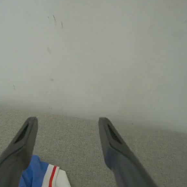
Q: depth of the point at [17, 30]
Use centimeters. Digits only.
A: 38.1
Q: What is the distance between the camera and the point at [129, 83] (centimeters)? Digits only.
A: 45.1
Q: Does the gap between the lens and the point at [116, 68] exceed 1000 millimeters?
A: no
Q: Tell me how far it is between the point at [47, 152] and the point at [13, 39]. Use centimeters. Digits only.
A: 29.8
